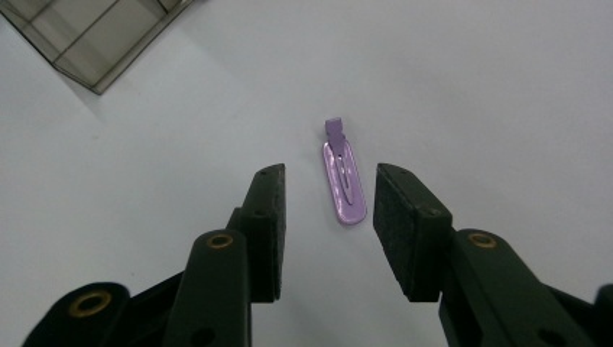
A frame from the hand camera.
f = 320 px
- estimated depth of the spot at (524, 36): 17.3 cm
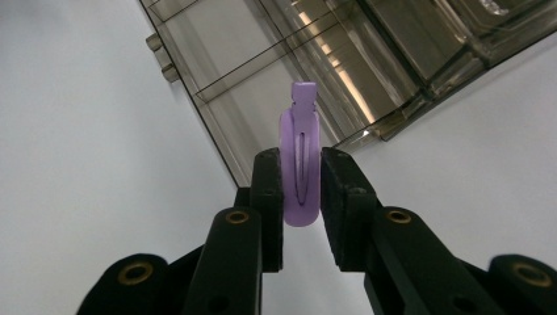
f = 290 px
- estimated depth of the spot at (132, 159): 19.4 cm
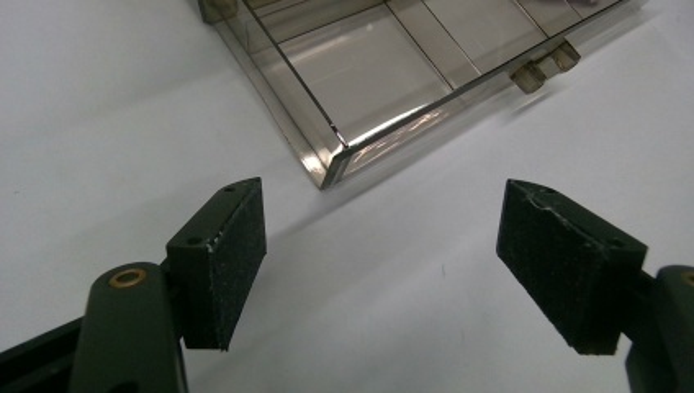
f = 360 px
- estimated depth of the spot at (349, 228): 13.2 cm
